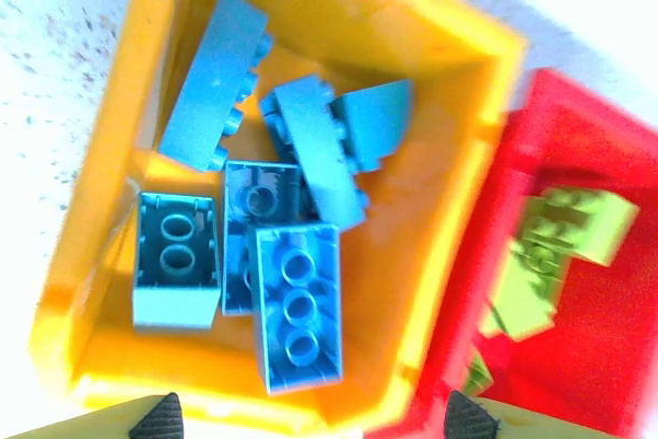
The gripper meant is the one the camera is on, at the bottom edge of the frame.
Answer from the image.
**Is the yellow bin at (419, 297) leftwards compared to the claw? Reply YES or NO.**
NO

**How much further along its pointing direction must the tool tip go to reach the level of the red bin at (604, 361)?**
10.3 centimeters

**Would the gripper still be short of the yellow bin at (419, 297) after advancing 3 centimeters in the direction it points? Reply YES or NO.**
YES

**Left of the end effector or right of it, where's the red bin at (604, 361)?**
right

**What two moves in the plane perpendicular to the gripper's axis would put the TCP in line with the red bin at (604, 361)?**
14.7 centimeters to the right / 7.0 centimeters down

